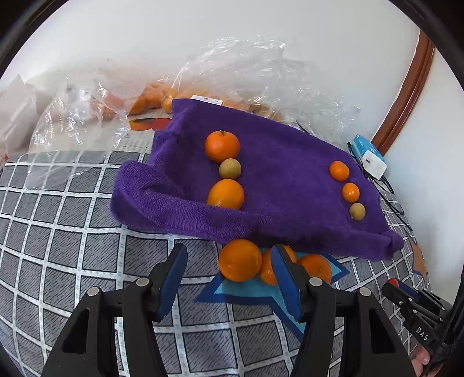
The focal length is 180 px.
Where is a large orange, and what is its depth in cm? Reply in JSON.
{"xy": [221, 144], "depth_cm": 19.1}
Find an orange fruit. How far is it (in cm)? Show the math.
Pixel: (240, 258)
Opposite edges: (218, 260), (261, 260)
Size in the image = 261 - 218 = 43 px
Actual size: about 3.2 cm
Distance from the camera = focal length * actual size / size in the image = 180 * 3.2 / 43 = 13.4 cm
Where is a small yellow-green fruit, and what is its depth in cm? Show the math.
Pixel: (231, 168)
Opposite edges: (219, 168), (241, 168)
Size in the image = 241 - 219 = 22 px
Actual size: about 2.5 cm
Distance from the camera = focal length * actual size / size in the image = 180 * 2.5 / 22 = 20.5 cm
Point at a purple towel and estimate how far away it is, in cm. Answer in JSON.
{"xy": [293, 204], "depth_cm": 20.5}
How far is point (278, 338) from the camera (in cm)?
10.9
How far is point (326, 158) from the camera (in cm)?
30.1
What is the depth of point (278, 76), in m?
0.301
